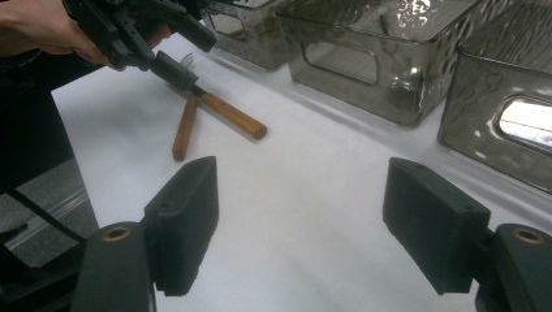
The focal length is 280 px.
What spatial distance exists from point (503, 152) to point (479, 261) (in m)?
0.148

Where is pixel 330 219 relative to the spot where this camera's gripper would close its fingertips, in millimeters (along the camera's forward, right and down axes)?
(83, 29, 37)

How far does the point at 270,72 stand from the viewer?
34.7 cm

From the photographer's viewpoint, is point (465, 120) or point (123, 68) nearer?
point (465, 120)

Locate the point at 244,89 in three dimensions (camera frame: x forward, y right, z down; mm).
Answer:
(333, -37, -79)

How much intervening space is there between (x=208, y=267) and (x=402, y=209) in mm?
144

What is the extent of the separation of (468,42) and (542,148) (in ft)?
0.242

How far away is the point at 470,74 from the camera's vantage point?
165 mm

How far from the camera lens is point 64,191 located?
4.142 feet

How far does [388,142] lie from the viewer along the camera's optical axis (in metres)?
0.230

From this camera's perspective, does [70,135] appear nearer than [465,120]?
No

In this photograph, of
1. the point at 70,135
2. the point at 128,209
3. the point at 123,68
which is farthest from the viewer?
the point at 70,135

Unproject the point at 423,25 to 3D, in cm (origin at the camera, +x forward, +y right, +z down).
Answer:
(34.1, 18.0, -15.9)

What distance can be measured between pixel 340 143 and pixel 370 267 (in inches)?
4.18

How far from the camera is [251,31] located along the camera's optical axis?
32.2 cm

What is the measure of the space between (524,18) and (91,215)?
4.465ft

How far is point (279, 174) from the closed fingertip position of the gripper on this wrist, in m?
0.121

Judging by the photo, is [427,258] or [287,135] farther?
[287,135]

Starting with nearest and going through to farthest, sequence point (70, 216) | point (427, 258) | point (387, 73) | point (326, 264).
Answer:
point (427, 258) < point (326, 264) < point (387, 73) < point (70, 216)

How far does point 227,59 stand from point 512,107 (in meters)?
0.331

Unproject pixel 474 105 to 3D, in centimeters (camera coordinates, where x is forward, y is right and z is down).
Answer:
(17.4, 12.3, -3.1)

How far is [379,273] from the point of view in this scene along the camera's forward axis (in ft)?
0.540

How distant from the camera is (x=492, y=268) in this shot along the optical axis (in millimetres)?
63

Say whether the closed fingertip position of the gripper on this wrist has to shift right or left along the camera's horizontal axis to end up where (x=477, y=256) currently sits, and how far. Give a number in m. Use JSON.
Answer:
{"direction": "right", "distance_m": 0.040}

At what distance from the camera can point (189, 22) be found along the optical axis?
30.8 centimetres

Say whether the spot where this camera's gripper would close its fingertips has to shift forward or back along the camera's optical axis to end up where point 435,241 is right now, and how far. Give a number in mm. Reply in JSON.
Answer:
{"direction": "back", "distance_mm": 37}

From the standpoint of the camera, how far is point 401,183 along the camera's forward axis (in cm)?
9.1
